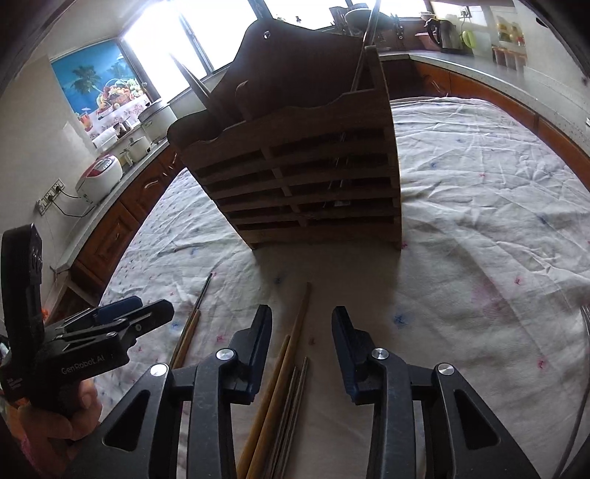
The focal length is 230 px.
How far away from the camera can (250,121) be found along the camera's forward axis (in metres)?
0.109

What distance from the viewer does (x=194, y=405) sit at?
51mm

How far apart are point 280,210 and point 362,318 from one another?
0.096 m

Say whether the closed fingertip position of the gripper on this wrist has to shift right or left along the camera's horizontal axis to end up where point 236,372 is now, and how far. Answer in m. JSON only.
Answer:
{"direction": "left", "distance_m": 0.025}

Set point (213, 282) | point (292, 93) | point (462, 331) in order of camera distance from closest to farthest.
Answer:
point (462, 331)
point (292, 93)
point (213, 282)

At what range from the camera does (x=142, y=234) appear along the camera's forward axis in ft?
1.218

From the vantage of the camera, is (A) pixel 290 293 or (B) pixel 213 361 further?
(A) pixel 290 293

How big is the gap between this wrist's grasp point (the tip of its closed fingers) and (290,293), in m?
0.042

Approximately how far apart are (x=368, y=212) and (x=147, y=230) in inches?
16.31

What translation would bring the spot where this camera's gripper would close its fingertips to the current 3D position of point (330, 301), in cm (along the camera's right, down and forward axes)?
(2.0, -0.3, 2.5)

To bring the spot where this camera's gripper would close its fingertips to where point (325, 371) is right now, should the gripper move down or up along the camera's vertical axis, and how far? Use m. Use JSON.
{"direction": "down", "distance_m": 0.036}

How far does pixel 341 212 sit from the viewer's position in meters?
0.150

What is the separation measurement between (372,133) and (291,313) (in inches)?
5.00

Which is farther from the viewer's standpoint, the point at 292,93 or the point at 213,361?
the point at 292,93

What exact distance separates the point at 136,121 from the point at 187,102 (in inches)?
20.27

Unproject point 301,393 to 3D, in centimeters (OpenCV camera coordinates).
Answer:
(0.1, 8.5, 12.0)

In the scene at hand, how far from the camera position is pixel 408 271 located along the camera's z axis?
14.6cm

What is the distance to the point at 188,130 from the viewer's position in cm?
13.7

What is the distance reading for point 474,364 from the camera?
0.091m

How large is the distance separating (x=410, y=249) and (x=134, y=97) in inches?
99.10

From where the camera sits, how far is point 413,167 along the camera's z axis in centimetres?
21.1

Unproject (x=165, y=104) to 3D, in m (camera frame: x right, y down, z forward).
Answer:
(-0.997, -1.098, 1.188)

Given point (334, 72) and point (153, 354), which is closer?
point (334, 72)

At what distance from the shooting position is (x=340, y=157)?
0.117 meters

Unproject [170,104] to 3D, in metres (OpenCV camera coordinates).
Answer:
(-1.233, -1.412, 1.558)

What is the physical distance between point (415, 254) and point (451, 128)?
0.240 meters

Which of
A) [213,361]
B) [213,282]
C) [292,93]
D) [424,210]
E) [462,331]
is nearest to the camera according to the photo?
[213,361]
